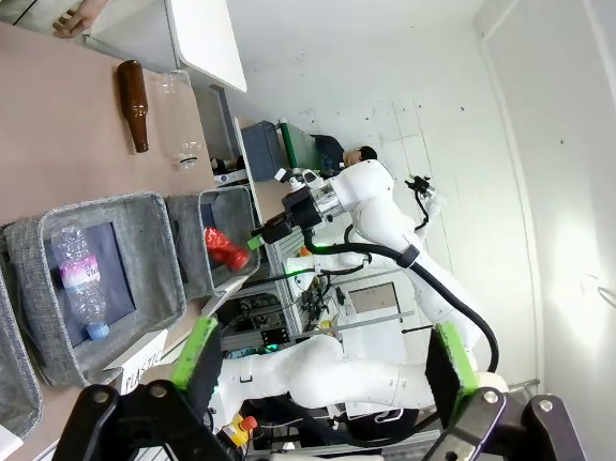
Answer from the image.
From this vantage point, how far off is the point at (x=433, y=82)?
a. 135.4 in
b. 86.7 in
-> a.
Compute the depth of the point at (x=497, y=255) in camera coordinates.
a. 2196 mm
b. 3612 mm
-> b.
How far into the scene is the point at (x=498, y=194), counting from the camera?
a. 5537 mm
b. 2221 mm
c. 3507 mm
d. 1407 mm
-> c.
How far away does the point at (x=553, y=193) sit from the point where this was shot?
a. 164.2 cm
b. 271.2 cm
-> b.
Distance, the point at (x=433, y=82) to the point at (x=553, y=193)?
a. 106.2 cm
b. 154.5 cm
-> b.
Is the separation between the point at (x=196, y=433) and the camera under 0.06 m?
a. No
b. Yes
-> a.
